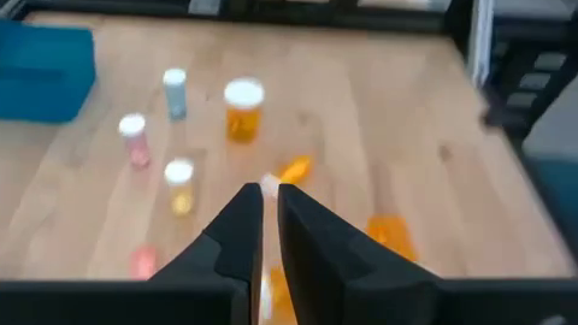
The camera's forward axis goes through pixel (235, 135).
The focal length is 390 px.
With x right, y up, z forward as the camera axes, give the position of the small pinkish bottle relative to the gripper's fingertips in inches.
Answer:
(-4.6, 1.2, 11.7)
